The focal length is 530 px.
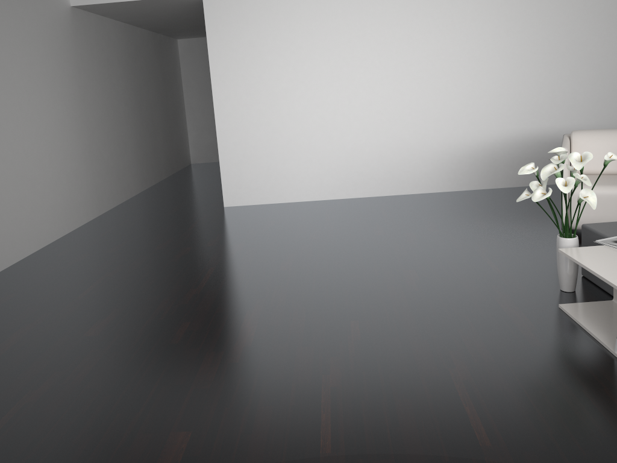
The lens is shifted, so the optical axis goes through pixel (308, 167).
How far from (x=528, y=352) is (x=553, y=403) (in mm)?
372

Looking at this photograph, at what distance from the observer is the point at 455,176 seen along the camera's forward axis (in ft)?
18.7

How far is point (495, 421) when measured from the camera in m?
1.89

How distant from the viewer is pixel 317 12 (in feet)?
18.0

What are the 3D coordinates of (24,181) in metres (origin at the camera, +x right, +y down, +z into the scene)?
(-2.42, 0.12, 4.53)

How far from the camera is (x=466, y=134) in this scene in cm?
563

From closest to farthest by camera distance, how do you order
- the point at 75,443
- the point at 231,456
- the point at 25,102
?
the point at 231,456 < the point at 75,443 < the point at 25,102

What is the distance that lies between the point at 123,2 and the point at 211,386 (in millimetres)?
4560

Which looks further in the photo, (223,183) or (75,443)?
(223,183)

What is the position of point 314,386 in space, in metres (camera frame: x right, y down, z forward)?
(0.02, 0.91, 2.20)

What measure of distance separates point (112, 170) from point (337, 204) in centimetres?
279

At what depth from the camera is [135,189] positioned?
7021 millimetres

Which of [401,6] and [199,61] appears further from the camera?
[199,61]

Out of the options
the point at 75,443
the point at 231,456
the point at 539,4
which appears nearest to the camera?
the point at 231,456

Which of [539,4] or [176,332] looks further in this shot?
[539,4]

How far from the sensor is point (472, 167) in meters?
5.68

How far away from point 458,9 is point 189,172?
514cm

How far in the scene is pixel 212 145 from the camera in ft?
32.2

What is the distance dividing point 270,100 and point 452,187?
2.16m

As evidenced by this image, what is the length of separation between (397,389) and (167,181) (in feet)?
21.1

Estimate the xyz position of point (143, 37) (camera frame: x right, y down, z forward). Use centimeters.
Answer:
(-241, -191, 774)

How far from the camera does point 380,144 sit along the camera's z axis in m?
5.68

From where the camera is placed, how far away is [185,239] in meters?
4.65
